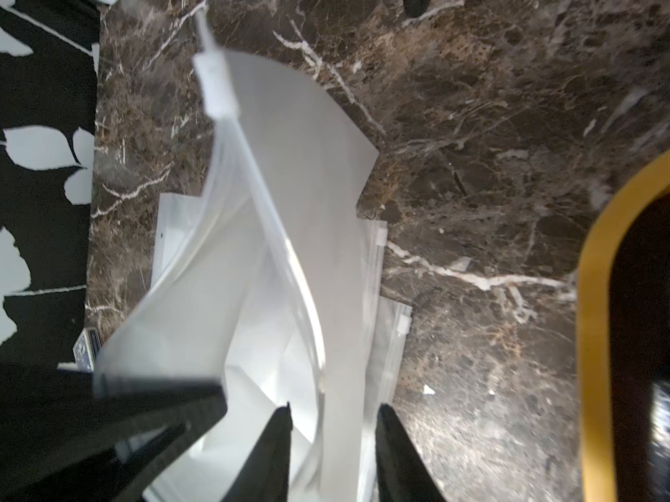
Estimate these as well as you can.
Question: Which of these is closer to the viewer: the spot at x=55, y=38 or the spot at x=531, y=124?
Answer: The spot at x=531, y=124

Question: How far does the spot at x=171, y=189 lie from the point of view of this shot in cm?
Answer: 37.0 cm

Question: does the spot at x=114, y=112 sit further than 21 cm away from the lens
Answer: Yes

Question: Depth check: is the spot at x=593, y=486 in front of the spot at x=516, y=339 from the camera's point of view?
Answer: Yes

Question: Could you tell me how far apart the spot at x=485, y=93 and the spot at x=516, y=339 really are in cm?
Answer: 14.2 cm

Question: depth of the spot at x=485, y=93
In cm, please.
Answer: 18.2 cm

